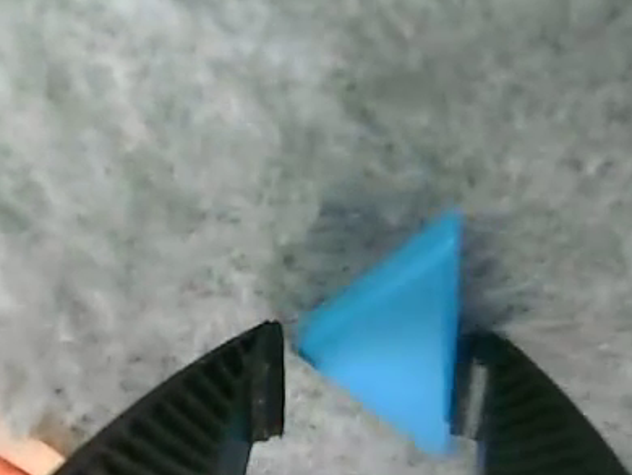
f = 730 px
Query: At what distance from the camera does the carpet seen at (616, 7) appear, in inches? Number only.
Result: 3.3
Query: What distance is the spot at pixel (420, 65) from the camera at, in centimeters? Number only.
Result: 8.9
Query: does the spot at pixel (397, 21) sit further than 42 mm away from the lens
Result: yes
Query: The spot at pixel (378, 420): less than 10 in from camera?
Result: yes
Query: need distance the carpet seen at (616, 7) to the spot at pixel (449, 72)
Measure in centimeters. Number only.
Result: 2.0
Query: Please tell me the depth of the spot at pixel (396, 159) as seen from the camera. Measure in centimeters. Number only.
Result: 9.7
